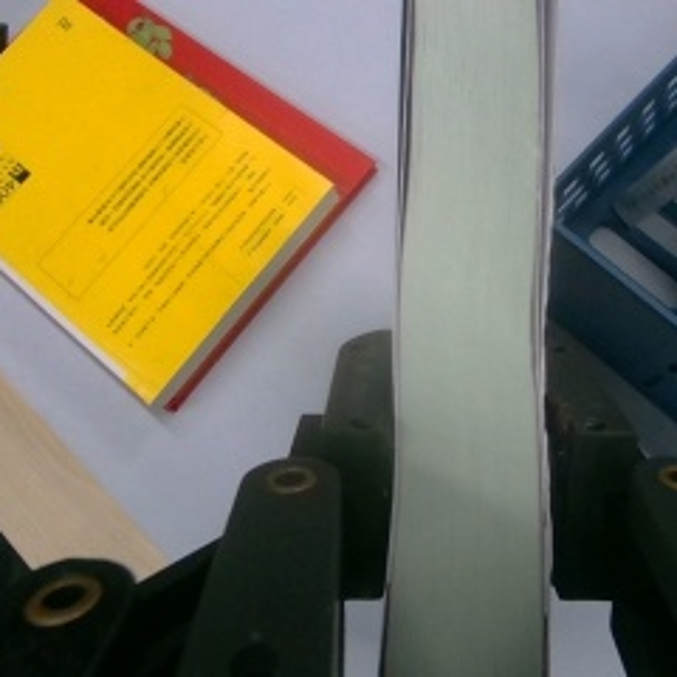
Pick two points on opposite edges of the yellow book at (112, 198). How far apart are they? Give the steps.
Real size ≈ 14.3 cm
Edge pixels: (28, 291), (207, 95)
Apparent size = √((207 - 28)² + (291 - 95)²) = 265 px
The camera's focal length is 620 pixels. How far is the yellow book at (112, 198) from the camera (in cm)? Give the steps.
Distance = focal length · real size / apparent size = 620 · 14.3 / 265 = 33.5 cm
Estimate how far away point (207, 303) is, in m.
0.311
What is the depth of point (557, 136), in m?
0.343
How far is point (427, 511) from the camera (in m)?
0.069
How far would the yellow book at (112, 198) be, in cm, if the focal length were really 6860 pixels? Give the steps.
Distance = focal length · real size / apparent size = 6860 · 14.3 / 265 = 370.2 cm
